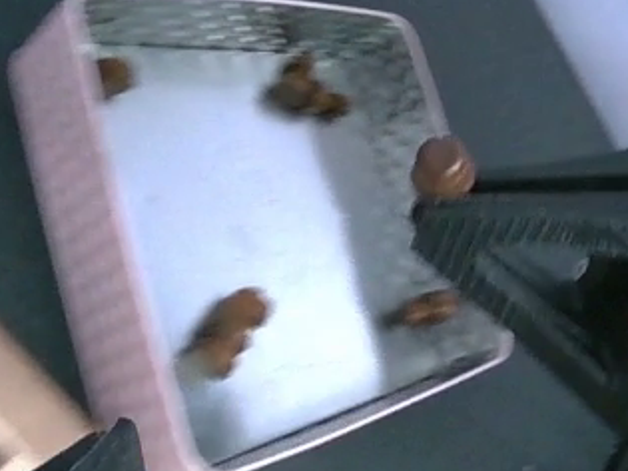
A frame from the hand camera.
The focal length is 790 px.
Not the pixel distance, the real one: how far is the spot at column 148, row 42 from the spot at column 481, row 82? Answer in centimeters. 23.3 cm
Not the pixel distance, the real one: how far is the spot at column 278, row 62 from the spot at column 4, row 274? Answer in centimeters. 16.3 cm
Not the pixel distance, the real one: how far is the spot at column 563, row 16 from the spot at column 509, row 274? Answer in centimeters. 48.2 cm
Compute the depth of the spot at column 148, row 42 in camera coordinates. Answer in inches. Close to 12.9 in.
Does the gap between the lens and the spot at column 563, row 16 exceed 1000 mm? No
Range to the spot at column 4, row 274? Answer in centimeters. Somewhere near 27.4 cm.
